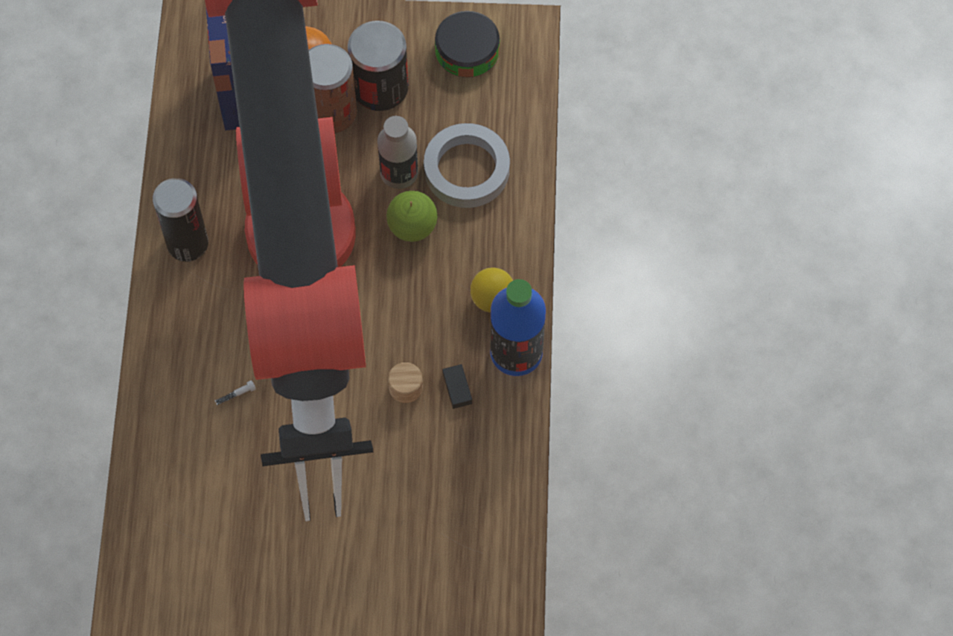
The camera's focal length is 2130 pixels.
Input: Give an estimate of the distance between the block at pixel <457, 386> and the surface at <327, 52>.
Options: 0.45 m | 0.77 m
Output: 0.45 m
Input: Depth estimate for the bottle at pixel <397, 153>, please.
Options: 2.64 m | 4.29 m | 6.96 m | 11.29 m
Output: 2.64 m
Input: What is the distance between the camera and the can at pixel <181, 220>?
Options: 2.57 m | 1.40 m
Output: 2.57 m
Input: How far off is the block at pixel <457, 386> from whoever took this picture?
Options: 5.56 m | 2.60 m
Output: 2.60 m
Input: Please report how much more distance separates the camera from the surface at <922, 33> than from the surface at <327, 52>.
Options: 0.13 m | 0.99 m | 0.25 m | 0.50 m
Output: 0.99 m
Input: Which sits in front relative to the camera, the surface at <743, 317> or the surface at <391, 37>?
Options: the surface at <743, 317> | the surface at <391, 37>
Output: the surface at <391, 37>
